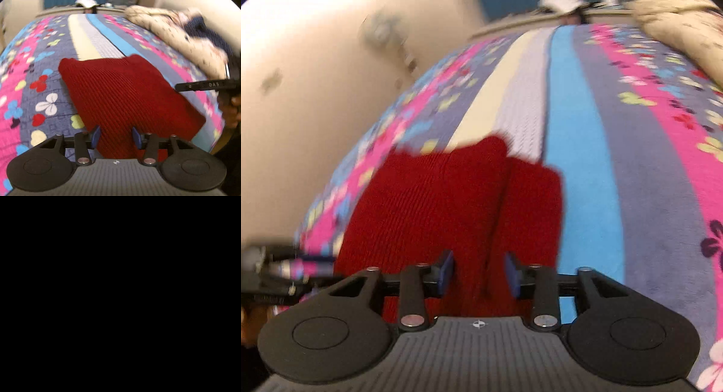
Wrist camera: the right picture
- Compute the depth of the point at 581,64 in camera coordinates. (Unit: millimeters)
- 541 mm or so.
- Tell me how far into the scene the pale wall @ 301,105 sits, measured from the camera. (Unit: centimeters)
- The depth is 105.8 cm.
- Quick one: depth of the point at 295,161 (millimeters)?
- That's 1071 mm.
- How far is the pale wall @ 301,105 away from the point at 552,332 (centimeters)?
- I'd say 172.4 cm.
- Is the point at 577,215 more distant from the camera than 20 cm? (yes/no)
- Yes.
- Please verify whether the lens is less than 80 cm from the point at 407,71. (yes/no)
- No.
